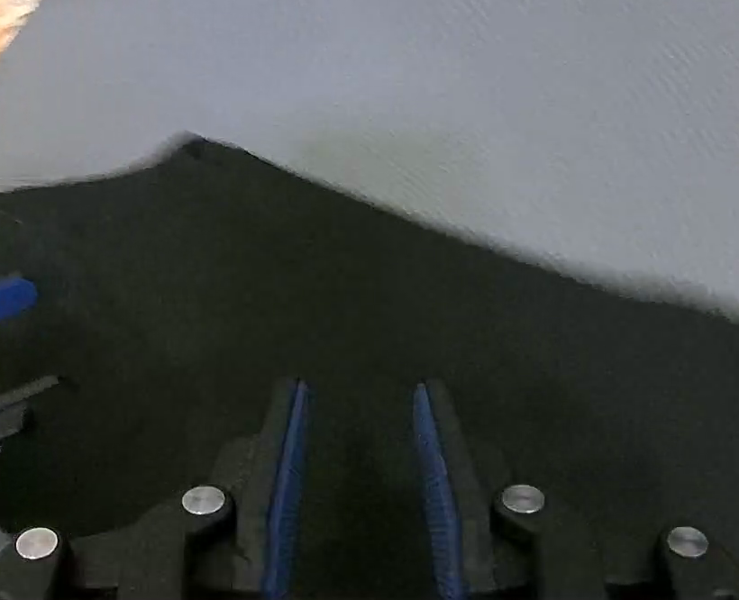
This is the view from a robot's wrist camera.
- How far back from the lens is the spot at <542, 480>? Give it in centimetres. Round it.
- Roughly 17 cm.
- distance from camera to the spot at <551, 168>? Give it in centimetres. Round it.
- Roughly 22 cm.
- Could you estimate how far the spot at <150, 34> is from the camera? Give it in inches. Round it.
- Roughly 15 in.
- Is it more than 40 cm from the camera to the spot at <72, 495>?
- No.
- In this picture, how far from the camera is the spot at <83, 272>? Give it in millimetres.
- Roughly 283 mm.
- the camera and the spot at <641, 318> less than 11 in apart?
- Yes.
